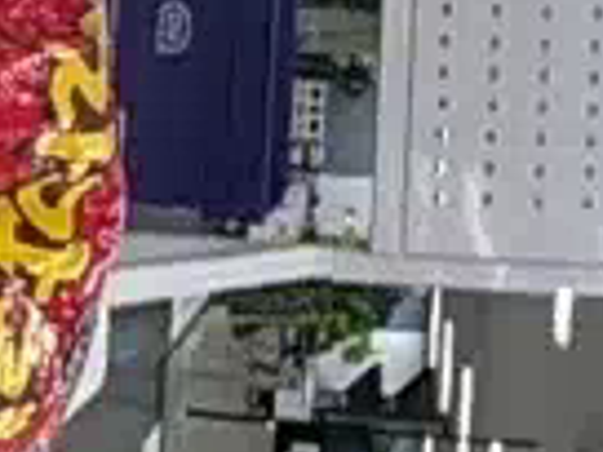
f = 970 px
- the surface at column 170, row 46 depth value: 1.332 meters
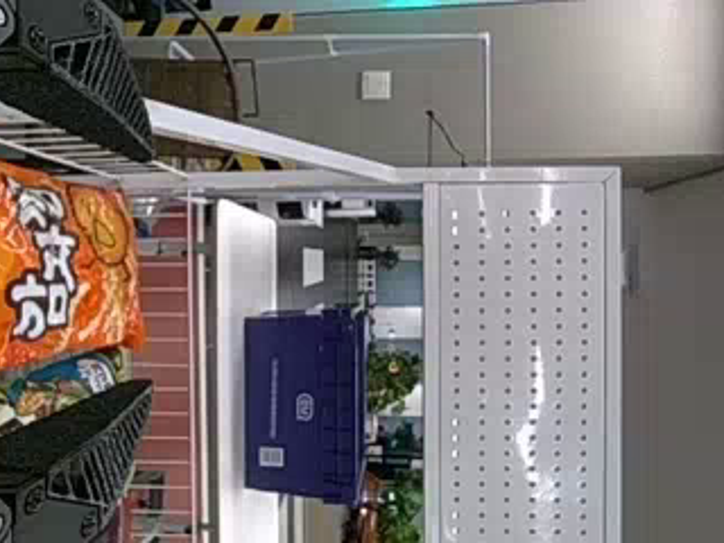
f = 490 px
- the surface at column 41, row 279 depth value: 0.328 meters
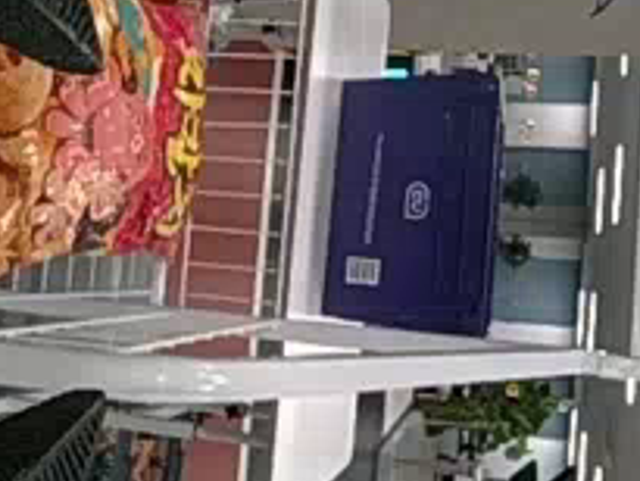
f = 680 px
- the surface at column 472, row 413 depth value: 8.084 meters
